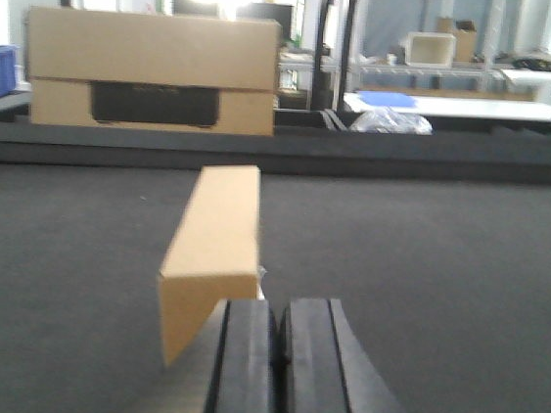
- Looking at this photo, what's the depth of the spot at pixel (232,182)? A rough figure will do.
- Approx. 44 cm.
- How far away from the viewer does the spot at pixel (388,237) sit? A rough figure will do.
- Approx. 71 cm.
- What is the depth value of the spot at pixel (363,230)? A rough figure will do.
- Approx. 73 cm.
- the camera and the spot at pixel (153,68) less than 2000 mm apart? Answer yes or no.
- Yes.
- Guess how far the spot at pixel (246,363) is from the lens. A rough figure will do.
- Approx. 10 cm.
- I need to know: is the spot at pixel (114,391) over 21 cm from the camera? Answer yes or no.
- Yes.
